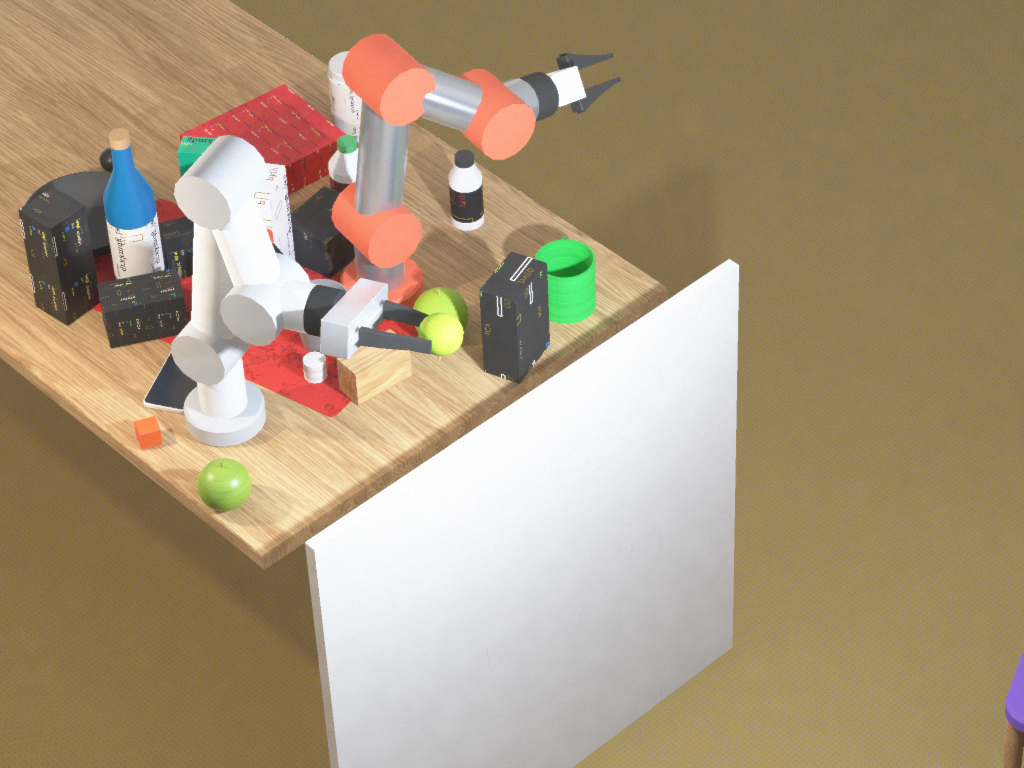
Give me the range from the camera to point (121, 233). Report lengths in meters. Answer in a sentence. The camera is separated from point (121, 233) by 4.8 m.
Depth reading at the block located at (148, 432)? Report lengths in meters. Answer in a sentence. The block located at (148, 432) has a depth from the camera of 4.6 m.
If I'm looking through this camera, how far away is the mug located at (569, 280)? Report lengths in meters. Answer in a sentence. The camera sees the mug located at (569, 280) at a depth of 4.7 m.
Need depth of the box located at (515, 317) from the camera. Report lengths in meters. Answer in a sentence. From the lens, the box located at (515, 317) is about 4.6 m away.
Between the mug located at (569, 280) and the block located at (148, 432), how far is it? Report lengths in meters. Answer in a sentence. The distance of the block located at (148, 432) from the mug located at (569, 280) is about 0.7 m.
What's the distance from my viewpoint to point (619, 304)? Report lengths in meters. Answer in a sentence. Seen from the camera, point (619, 304) lies at a depth of 4.8 m.
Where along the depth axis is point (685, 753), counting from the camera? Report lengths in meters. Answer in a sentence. The z-distance from the camera to point (685, 753) is 5.1 m.
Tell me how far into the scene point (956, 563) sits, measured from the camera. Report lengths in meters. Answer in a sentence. From the lens, point (956, 563) is about 5.4 m away.
